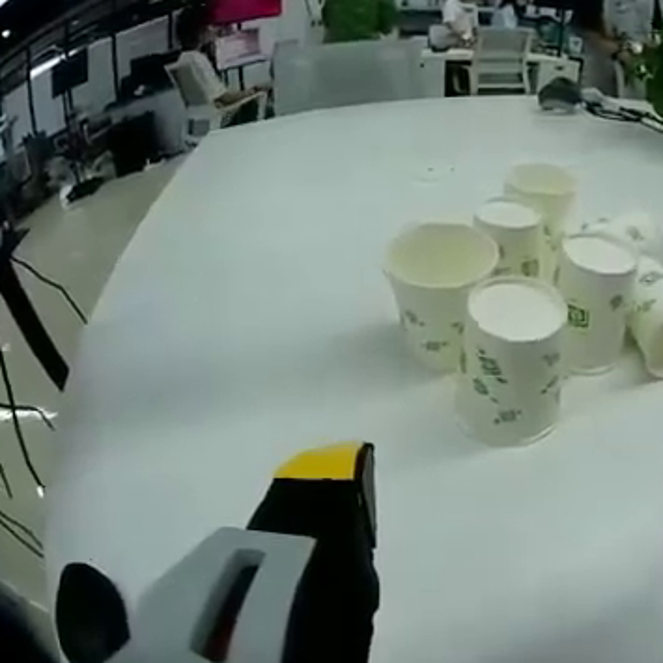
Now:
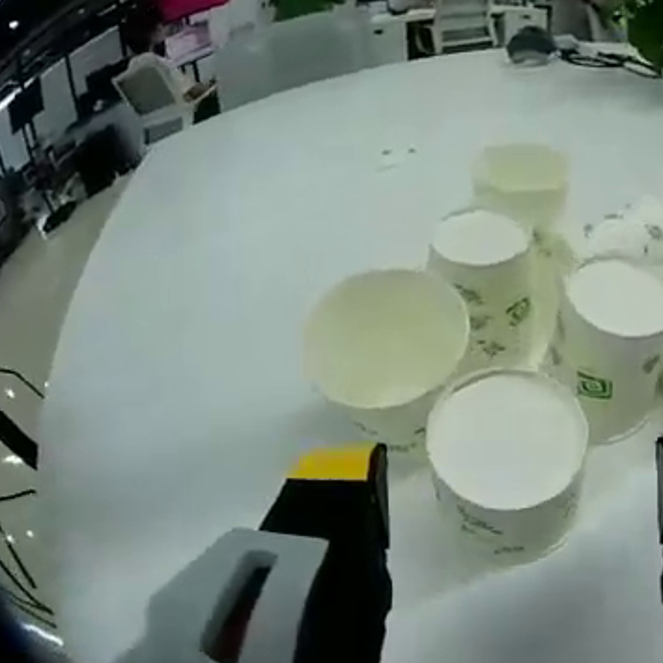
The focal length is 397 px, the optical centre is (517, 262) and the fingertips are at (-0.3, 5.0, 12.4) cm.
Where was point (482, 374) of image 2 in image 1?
[502, 280]
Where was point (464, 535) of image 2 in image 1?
[474, 396]
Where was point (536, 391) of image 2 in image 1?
[537, 295]
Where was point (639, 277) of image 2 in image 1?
[615, 249]
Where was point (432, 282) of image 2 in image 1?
[474, 232]
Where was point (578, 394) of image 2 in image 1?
[565, 308]
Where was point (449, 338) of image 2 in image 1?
[482, 261]
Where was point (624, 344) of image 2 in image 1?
[597, 279]
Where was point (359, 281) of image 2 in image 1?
[423, 226]
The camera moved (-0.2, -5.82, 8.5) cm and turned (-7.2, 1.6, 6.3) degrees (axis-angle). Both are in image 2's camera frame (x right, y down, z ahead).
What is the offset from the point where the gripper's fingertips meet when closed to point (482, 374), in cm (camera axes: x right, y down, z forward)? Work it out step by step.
Same point in image 1: (502, 280)
Lens distortion: small
With the camera's turn undone = (502, 280) rotated by (7.2, -1.6, -6.3) degrees = (490, 232)
Shift in y = 232 - 374 = -142 px
Pixels from centre = 232 - 262 = -30 px
Depth = (focal length * move down - pixels from centre * move ahead) / shift = (397 * (-5.82) - (-30) * 8.5) / (-142) = (-2310.54 - (-255)) / (-142) = -2055.54 / (-142) = 14.5 cm
Right of the camera = (x - centre x) * depth / focal length = (482 - 517) * 14.5 / 397 = -1.3 cm
Down from the camera = (y - centre y) * depth / focal length = (374 - 262) * 14.5 / 397 = 4.1 cm
From the fingertips = (right, down, depth) - fingertips = (-1.3, 4.1, 14.5) - (-0.3, 5.0, 12.4) = (-1.0, -0.9, 2.1) cm
Between the fingers? no
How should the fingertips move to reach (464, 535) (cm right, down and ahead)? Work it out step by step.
Same point in image 1: (474, 396)
Lens distortion: too large to triangulate
Depth: about 13.5 cm
Right of the camera: about -2.2 cm
Down from the camera: about 11.3 cm
From the fingertips = (right, down, depth) - fingertips = (-2.2, 11.3, 13.5) - (-0.3, 5.0, 12.4) = (-1.9, 6.3, 1.1) cm
Between the fingers? no
